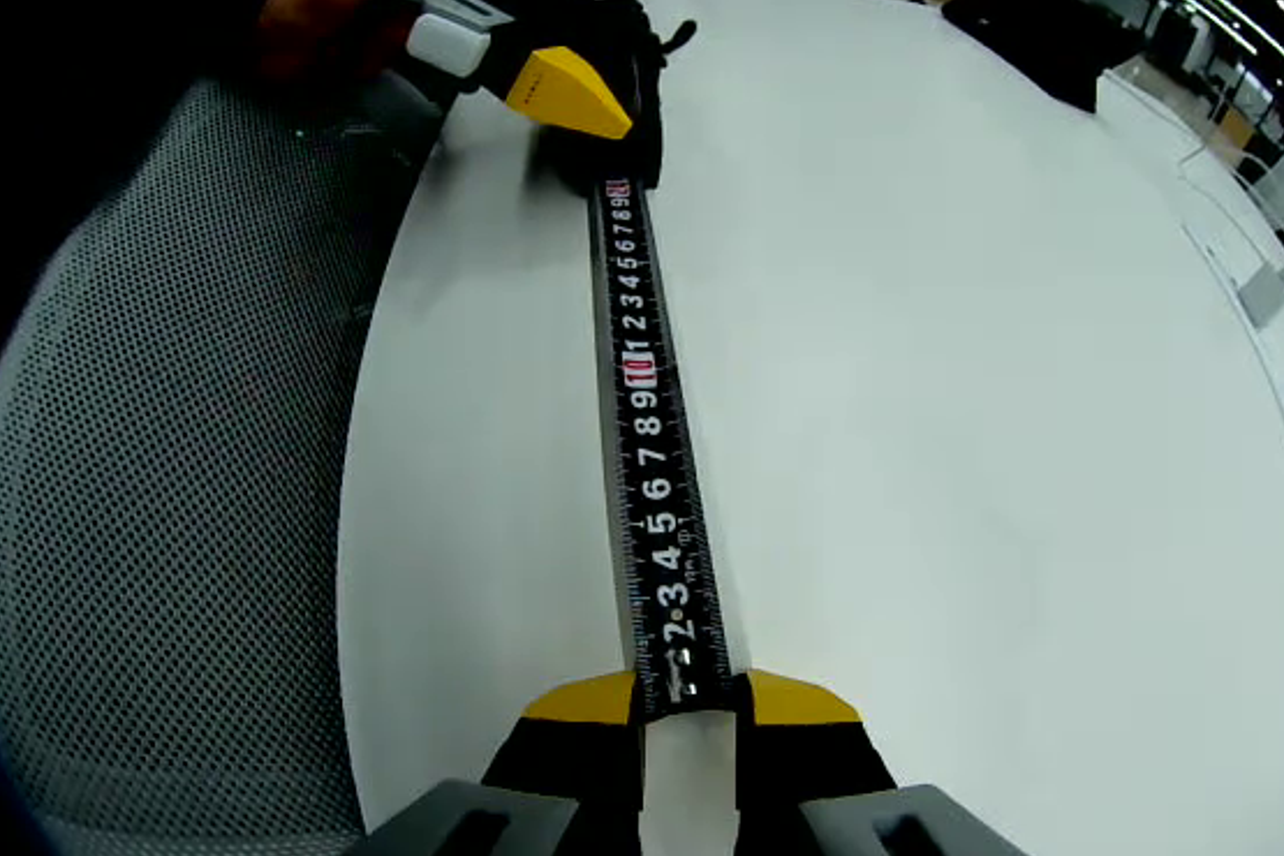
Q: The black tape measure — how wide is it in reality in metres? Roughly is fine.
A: 0.02 metres.
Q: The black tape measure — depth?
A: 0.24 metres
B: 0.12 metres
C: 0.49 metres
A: B
